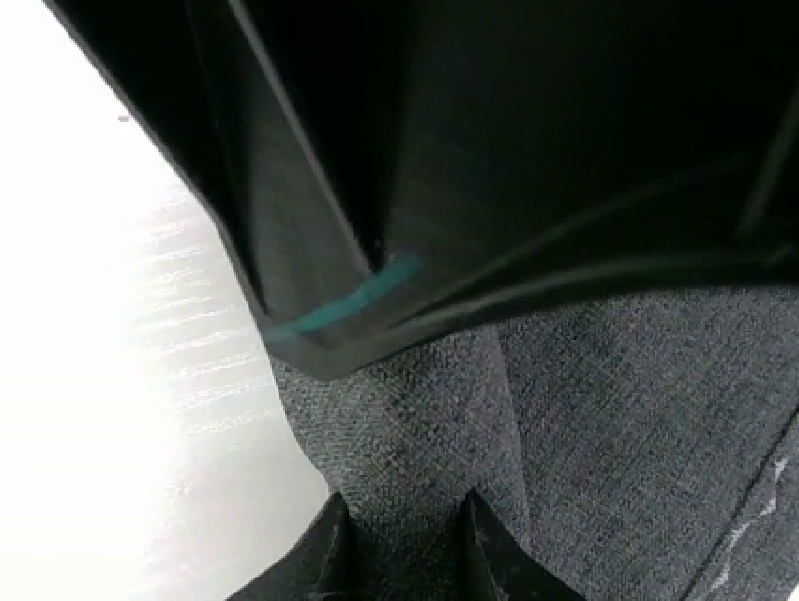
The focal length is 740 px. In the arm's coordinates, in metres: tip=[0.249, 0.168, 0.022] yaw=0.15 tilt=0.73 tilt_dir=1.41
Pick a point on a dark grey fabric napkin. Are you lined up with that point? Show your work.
Dark grey fabric napkin: at (664, 444)
Spot straight below the gripper: (407, 511)
Offset right in the picture ≈ 0.067 m
Offset up in the picture ≈ 0.007 m
Picture right, in the arm's axes = (cos(yaw), sin(yaw)) = (cos(0.15), sin(0.15)) = (0.989, 0.149)
Picture up, in the arm's axes = (-sin(yaw), cos(yaw)) = (-0.149, 0.989)
Move = offset right * picture right + offset up * picture up = 0.067 * (0.989, 0.149) + 0.007 * (-0.149, 0.989) = (0.065, 0.017) m
Target = tip + move = (0.249, 0.168) + (0.065, 0.017) = (0.314, 0.185) m
Length of the move = sqrt(0.065^2 + 0.017^2) = 0.067 m
Lined up (within 0.02 m)? 0.067 >= 0.02, so no
